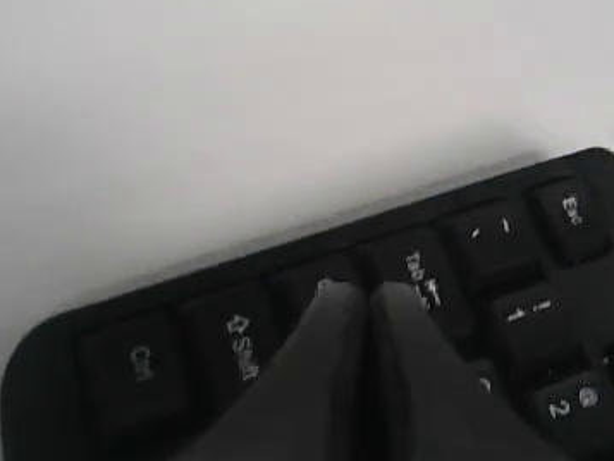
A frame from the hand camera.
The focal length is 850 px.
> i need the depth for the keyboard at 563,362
16.9 cm, roughly.
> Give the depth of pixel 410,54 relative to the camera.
Somewhere near 21.7 cm.
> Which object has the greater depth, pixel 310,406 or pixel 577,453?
Pixel 577,453 lies farther out.
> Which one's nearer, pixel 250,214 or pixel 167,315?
I'd say pixel 167,315.
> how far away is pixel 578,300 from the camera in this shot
I'd say 17.4 cm.
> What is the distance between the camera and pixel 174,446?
I'd estimate 15.9 cm.
